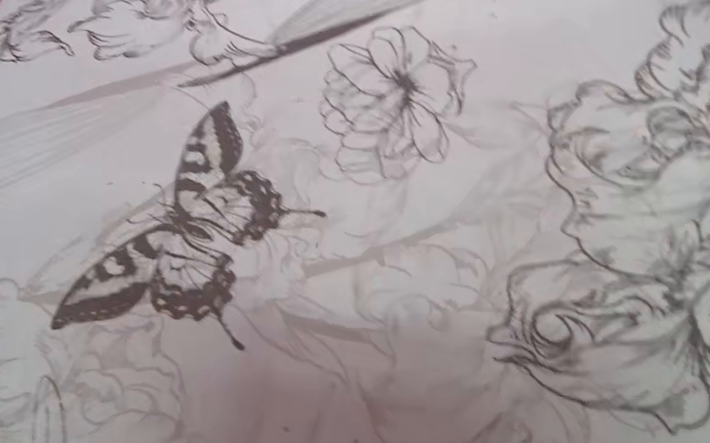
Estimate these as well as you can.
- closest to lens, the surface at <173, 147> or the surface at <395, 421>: the surface at <395, 421>
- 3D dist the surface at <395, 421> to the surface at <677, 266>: 8.6 cm
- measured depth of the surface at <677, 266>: 15.9 cm
